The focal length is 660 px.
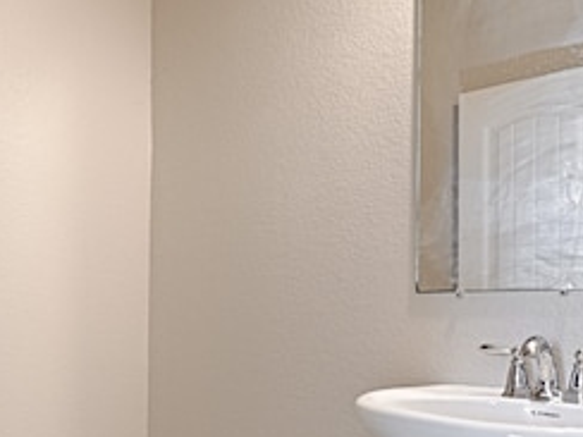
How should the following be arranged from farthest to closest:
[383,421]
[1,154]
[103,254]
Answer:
1. [103,254]
2. [1,154]
3. [383,421]

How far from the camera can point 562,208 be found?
1.45 m

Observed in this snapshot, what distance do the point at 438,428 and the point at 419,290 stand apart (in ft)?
1.61

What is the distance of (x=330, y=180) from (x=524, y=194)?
1.31ft

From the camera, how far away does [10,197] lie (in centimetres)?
152

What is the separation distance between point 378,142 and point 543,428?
0.78 metres

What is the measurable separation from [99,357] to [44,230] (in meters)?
0.39

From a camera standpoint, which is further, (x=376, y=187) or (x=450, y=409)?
(x=376, y=187)

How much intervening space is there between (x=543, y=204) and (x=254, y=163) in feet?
2.16

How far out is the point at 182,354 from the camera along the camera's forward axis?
6.05 ft

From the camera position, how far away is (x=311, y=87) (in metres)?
1.72

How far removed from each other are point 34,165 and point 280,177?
2.04 ft

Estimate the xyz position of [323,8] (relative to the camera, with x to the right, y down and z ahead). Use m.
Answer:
(0.05, -0.49, 1.73)

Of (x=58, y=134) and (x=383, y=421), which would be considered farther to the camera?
(x=58, y=134)

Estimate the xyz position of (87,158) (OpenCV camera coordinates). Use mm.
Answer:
(-558, -167, 1753)

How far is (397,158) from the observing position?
5.26 ft

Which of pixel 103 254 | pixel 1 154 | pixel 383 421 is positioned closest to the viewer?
pixel 383 421

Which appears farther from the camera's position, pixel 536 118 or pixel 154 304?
pixel 154 304

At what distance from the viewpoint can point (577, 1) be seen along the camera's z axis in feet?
4.94

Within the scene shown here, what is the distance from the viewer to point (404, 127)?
5.27 ft

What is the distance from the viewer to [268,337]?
1.70 metres

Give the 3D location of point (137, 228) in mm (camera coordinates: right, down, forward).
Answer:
(-455, 26, 1901)

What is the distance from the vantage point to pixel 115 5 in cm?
190
